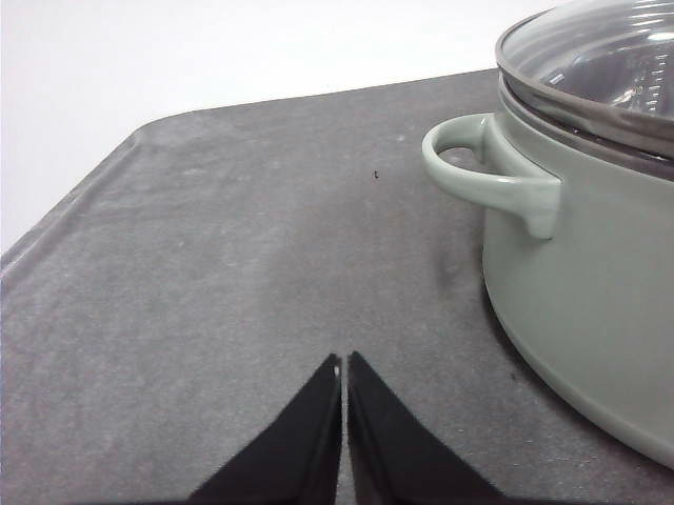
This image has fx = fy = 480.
Q: Next: depth of the surface at <613, 65> minus depth of the surface at <375, 480>.
A: 196 mm.
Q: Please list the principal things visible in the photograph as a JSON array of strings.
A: ["pot", "transparent lid", "grey table surface", "gripper fingers"]
Q: Need the closer of the surface at <4, 64> and the surface at <274, 254> to the camera.
A: The surface at <274, 254>.
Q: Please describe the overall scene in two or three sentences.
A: A pale grey-green pot with a looped side handle and a transparent, metal-rimmed lid stands at the right on a dark grey surface. The rest of the surface is largely bare, with a plain white background beyond it. Two dark gripper fingers extend into view from the bottom edge.
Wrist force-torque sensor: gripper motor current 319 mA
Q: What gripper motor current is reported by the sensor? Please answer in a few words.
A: 319 mA
Q: If I drew a straight line from the surface at <274, 254> to the table located at <212, 262>, how long would it be?
A: 52 mm.
Q: How big is the depth gap between the table located at <212, 262> and the surface at <495, 391>?
A: 143 mm.
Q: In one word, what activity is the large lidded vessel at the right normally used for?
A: Cooking
